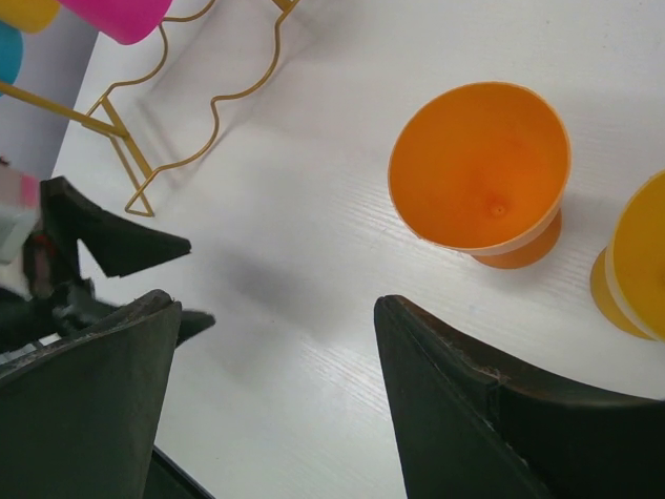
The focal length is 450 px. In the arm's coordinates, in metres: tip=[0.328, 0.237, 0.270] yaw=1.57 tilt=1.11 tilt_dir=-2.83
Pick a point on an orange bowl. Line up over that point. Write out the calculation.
Orange bowl: pixel (480, 165)
Where the gripper would land: (449, 309)
Gap right in the picture ≈ 0.044 m
Gap up in the picture ≈ 0.087 m
Picture right, in the arm's axes = (cos(yaw), sin(yaw)) = (cos(1.57), sin(1.57)) = (0.001, 1.000)
Picture up, in the arm's axes = (-sin(yaw), cos(yaw)) = (-1.000, 0.001)
Move = gap right * picture right + gap up * picture up = 0.044 * (0.001, 1.000) + 0.087 * (-1.000, 0.001) = (-0.087, 0.044) m
New position = tip + move = (0.328, 0.237) + (-0.087, 0.044) = (0.241, 0.281) m
Distance to move = sqrt((-0.087)^2 + 0.044^2) = 0.097 m
Lined up to begin with (within 0.02 m)? 0.097 >= 0.02, so no
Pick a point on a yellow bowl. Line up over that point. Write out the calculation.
Yellow bowl: pixel (662, 288)
Where the gripper would land: (449, 309)
Gap right in the picture ≈ 0.131 m
Gap up in the picture ≈ 0.011 m
Picture right, in the arm's axes = (cos(yaw), sin(yaw)) = (cos(1.57), sin(1.57)) = (0.001, 1.000)
Picture up, in the arm's axes = (-sin(yaw), cos(yaw)) = (-1.000, 0.001)
Move = gap right * picture right + gap up * picture up = 0.131 * (0.001, 1.000) + 0.011 * (-1.000, 0.001) = (-0.011, 0.131) m
New position = tip + move = (0.328, 0.237) + (-0.011, 0.131) = (0.317, 0.368) m
Distance to move = sqrt((-0.011)^2 + 0.131^2) = 0.131 m
Lined up to begin with (within 0.02 m)? 0.131 >= 0.02, so no
